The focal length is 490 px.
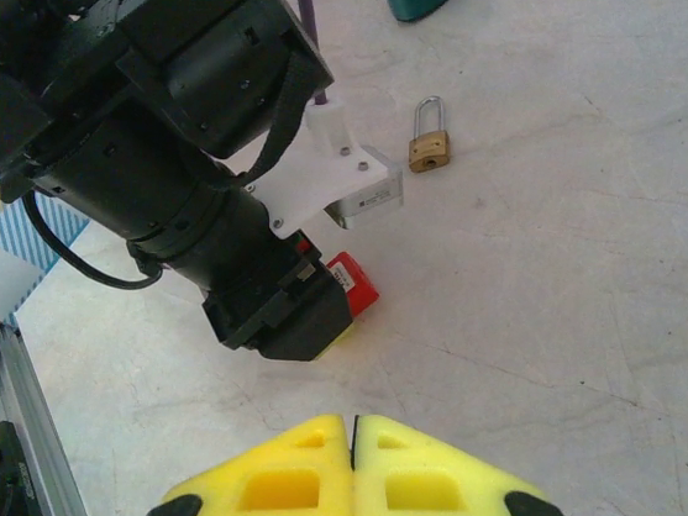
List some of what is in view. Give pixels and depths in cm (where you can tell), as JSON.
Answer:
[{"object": "small brass padlock", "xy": [427, 145], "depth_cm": 36.1}, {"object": "red padlock", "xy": [352, 284]}]

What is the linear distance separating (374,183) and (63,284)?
0.487 meters

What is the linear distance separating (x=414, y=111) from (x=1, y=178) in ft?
0.997

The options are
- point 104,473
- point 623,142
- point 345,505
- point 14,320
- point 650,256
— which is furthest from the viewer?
point 14,320

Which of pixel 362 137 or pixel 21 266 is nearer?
pixel 362 137

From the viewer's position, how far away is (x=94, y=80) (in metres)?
0.171

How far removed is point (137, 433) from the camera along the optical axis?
1.263ft

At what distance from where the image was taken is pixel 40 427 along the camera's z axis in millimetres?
459

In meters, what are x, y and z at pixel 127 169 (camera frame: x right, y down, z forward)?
(-0.085, -0.035, 0.191)

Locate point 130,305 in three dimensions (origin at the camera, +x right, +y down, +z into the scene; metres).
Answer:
(-0.214, 0.048, 0.485)

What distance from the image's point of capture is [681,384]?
21.7 cm

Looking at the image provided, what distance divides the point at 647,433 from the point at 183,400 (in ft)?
1.016

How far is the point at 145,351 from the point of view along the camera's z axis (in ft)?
1.423

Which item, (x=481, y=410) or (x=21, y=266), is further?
(x=21, y=266)

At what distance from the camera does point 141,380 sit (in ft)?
1.364

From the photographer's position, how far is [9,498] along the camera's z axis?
1.315 feet

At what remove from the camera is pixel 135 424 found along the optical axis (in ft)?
1.289

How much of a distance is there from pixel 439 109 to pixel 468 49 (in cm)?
6.8
